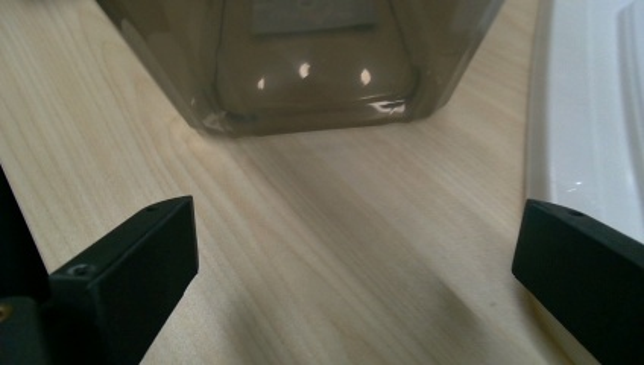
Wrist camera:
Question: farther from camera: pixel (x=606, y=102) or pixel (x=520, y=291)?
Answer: pixel (x=606, y=102)

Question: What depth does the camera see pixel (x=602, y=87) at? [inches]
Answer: 5.9

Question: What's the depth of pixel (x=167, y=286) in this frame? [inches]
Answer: 2.7

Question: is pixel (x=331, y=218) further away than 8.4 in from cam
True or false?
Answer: false

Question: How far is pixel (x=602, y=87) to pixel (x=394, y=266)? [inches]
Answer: 5.1

